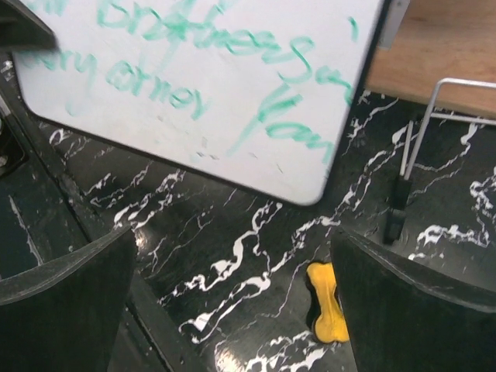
required lateral move for the thin metal rod seen at x=465, y=119 = right
fingertips → the whiteboard seen at x=212, y=83 (inches) = 4.8
remaining gripper advance to the thin metal rod seen at x=465, y=119 (inches) = 8.9
